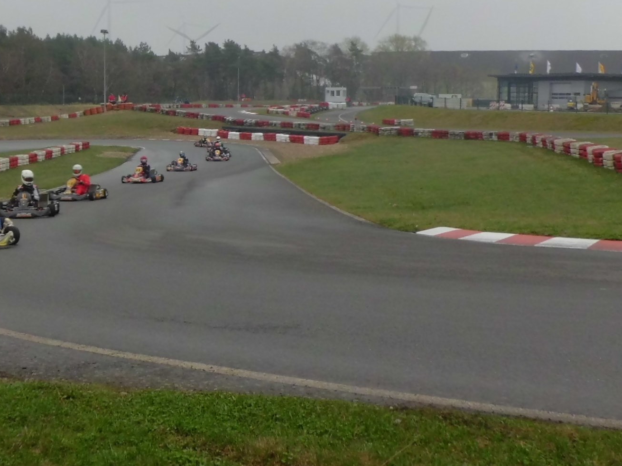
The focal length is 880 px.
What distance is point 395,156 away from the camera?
34943 millimetres

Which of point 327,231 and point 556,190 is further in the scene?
point 556,190

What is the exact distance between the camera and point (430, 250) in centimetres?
1267

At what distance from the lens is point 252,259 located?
39.5 feet

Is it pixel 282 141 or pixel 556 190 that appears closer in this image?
pixel 556 190

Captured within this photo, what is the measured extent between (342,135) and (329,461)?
45.0m

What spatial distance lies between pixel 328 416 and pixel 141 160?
74.9 ft

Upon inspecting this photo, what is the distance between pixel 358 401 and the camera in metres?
5.84

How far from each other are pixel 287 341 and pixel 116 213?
11.8 m

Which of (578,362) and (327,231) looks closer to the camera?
(578,362)

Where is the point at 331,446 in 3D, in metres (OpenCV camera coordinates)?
(0.11, 1.15, 4.77)

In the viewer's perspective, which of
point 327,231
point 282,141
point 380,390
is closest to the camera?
point 380,390

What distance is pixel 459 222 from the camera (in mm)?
15949

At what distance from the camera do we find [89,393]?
18.6 ft

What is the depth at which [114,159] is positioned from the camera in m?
38.2

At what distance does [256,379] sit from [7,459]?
7.51 ft

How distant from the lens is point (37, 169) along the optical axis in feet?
107

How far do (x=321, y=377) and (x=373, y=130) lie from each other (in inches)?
1717

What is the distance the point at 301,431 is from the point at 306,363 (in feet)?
6.09

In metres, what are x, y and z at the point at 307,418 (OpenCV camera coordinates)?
(-0.02, 1.10, 5.23)

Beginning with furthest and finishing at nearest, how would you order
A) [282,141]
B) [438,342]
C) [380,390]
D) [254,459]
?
1. [282,141]
2. [438,342]
3. [380,390]
4. [254,459]

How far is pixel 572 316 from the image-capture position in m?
8.41

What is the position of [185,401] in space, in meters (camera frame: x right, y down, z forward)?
(-0.79, 1.07, 5.53)
